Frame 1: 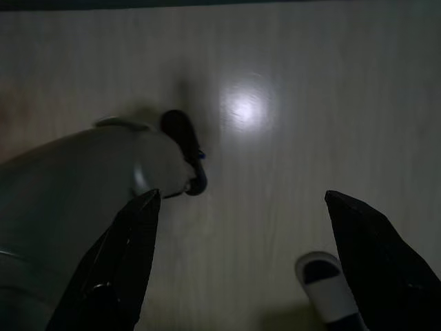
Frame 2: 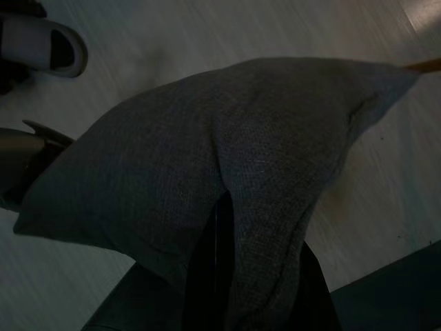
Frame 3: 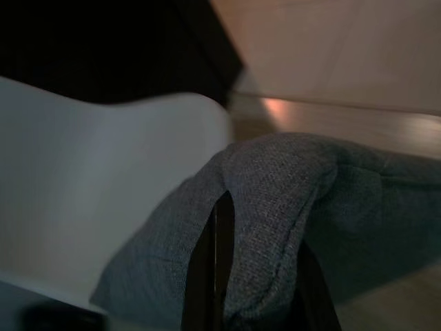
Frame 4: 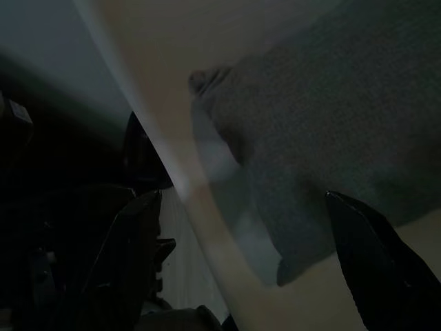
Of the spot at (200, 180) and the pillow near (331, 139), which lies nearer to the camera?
the pillow near (331, 139)

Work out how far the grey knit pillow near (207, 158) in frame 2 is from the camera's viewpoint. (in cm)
10.9 centimetres

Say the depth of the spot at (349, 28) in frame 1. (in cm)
55.4 centimetres

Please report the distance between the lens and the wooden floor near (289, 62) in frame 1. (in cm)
56.9 centimetres

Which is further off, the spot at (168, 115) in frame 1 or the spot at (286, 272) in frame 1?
the spot at (286, 272) in frame 1

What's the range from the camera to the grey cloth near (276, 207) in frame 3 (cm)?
7.2 centimetres

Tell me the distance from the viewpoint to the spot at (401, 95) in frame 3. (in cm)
85.1 centimetres

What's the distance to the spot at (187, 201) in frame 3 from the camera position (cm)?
12.8 centimetres

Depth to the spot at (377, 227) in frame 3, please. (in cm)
12.4 centimetres

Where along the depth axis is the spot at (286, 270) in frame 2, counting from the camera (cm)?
6.6 centimetres

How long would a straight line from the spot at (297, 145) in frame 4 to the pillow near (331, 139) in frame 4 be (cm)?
1.7 centimetres

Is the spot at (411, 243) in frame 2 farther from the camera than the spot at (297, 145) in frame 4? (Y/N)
Y

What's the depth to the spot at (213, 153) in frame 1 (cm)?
61.7 centimetres

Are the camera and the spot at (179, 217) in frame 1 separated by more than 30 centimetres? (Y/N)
Y

